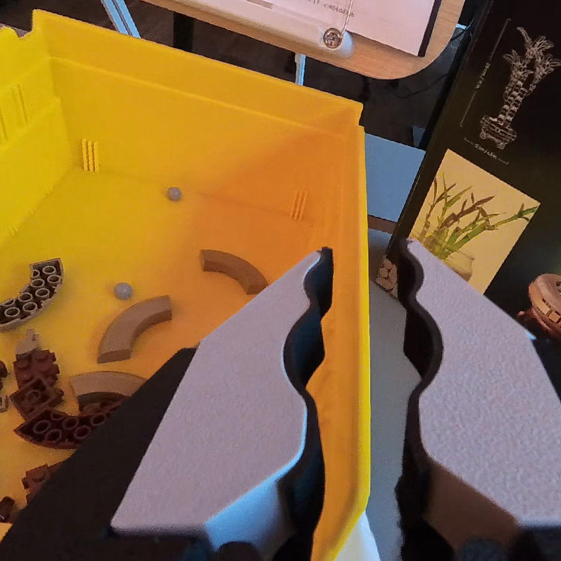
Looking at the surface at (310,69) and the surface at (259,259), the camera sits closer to the surface at (259,259).
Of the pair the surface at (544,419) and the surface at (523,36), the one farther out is the surface at (523,36).
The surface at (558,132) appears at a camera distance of 226mm.
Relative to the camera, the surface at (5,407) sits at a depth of 248mm.
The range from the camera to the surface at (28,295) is 289mm.
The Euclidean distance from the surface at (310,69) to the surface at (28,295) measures 2522mm.
